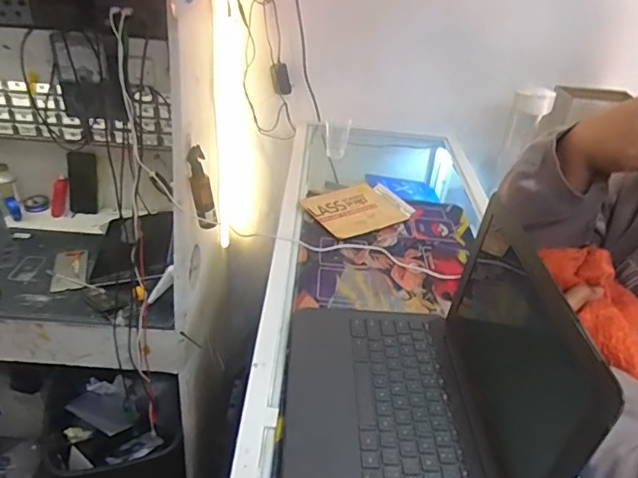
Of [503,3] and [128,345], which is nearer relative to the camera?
[128,345]

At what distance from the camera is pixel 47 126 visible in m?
1.190

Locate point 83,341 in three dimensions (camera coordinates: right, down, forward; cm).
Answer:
(-49.2, 21.5, 107.3)

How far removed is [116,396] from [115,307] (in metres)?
0.447

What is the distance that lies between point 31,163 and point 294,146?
668 millimetres

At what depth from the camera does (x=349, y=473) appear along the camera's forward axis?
48.5 centimetres

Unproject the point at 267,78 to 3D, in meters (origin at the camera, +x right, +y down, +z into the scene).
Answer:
(-0.121, -0.380, 1.216)

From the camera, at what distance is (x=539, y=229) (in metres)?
0.633

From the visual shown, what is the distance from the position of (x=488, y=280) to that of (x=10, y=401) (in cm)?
153.4

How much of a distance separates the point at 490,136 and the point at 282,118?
0.563 meters

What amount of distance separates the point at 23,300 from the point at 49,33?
1.801ft

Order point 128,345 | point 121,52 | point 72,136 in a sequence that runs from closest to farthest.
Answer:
1. point 121,52
2. point 128,345
3. point 72,136

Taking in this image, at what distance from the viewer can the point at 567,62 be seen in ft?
4.233

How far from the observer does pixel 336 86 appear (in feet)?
4.264

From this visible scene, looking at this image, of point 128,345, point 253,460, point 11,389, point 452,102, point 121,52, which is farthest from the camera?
point 11,389

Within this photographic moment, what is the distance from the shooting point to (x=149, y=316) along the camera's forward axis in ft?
3.468

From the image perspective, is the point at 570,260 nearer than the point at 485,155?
Yes

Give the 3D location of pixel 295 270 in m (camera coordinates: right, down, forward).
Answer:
(-0.034, 0.047, 0.759)

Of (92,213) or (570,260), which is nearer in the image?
(570,260)

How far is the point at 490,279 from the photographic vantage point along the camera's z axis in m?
0.814

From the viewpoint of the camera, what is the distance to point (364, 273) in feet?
2.530

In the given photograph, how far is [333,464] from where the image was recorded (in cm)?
49.1

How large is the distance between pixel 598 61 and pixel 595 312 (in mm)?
934
